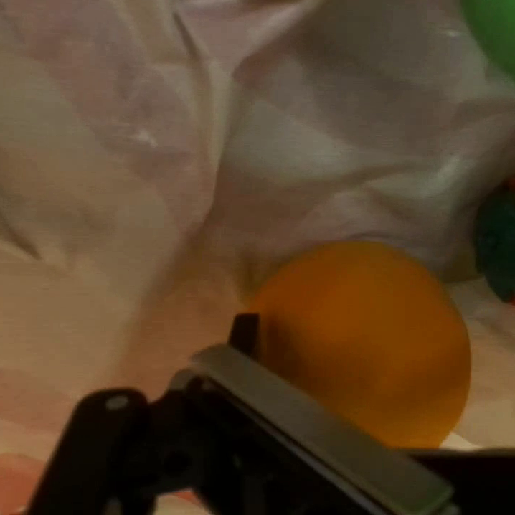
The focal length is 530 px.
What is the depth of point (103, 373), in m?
0.18
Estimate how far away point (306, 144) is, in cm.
14.7
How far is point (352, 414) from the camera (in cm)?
14.3
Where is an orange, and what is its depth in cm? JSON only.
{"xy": [373, 357], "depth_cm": 14.7}
